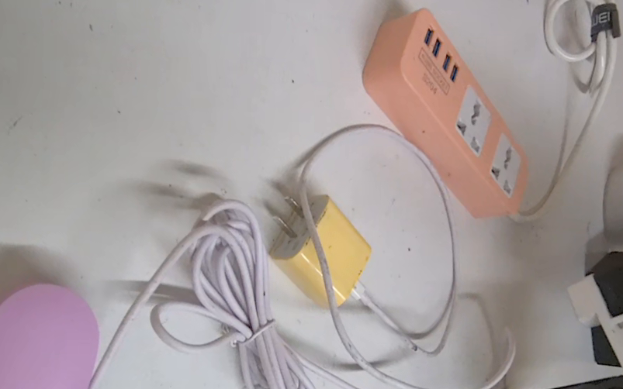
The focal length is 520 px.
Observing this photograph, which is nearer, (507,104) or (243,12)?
(243,12)

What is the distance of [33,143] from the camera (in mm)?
210

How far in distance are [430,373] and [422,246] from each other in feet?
0.286

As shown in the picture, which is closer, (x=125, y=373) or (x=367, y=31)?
(x=125, y=373)

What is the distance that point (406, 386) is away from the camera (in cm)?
34.3

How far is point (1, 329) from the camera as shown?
0.566ft

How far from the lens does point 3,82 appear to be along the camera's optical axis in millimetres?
206

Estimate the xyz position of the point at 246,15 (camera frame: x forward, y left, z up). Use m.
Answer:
(0.289, 0.035, 0.084)

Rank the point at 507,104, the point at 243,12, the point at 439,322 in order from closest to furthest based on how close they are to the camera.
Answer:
the point at 243,12, the point at 439,322, the point at 507,104

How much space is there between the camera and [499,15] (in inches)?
18.23

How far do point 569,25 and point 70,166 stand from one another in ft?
1.606

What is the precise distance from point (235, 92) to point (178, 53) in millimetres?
34

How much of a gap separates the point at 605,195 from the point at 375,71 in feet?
1.266

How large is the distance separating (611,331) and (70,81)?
0.361m

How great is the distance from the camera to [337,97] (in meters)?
0.329

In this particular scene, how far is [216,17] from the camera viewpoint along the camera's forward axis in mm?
277

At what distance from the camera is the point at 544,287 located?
494mm

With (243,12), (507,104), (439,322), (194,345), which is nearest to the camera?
(194,345)

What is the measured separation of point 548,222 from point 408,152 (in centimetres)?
21.4

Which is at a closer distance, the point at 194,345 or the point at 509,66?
the point at 194,345

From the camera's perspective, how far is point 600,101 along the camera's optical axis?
1.748ft

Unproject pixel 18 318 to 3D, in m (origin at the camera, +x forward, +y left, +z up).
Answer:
(0.176, 0.105, -0.042)

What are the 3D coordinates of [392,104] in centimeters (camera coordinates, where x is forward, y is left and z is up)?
(34.7, -5.0, 4.9)
